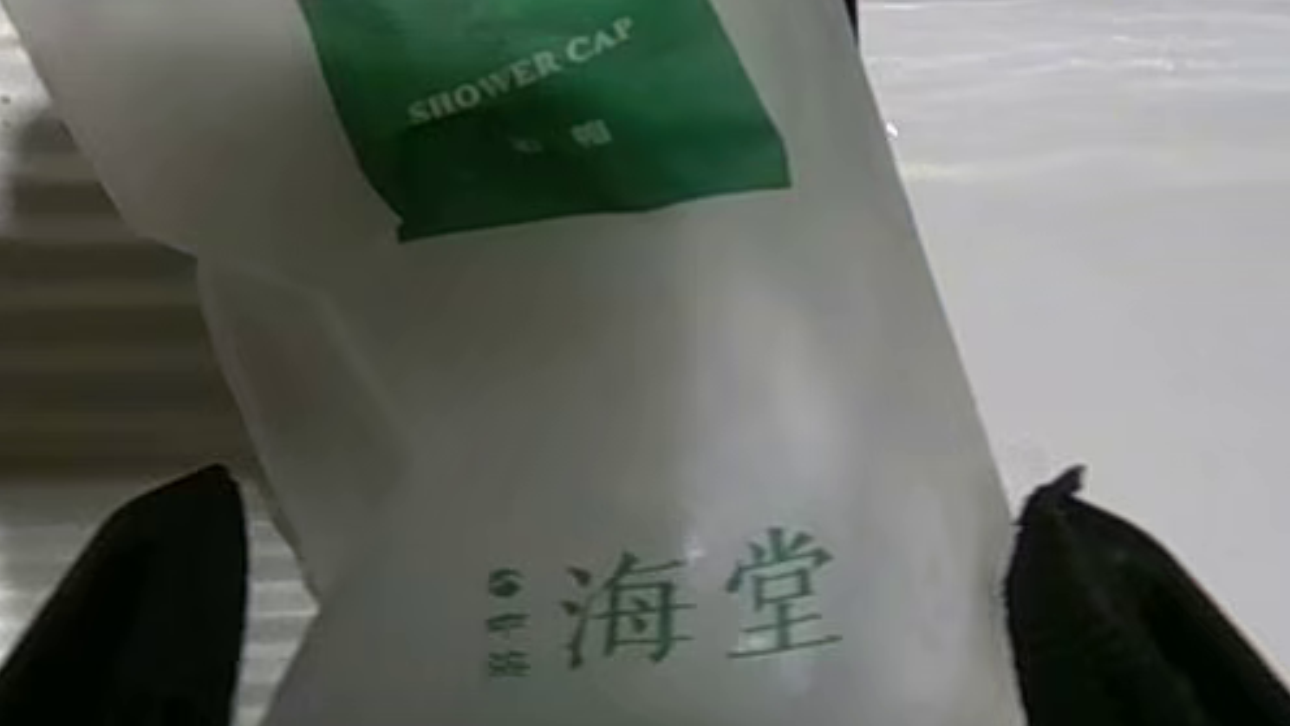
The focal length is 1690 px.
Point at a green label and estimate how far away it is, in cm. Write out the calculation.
Location: (542, 87)
Endpoints: (358, 158), (720, 29)
Size in pixels = √((720 - 358)² + (158 - 29)²) = 384 px
Actual size ≈ 2.9 cm
Depth = focal length × actual size / size in pixels = 1690 × 2.9 / 384 = 12.8 cm
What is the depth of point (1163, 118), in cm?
35.1
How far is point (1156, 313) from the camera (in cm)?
35.8
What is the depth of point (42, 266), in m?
0.136
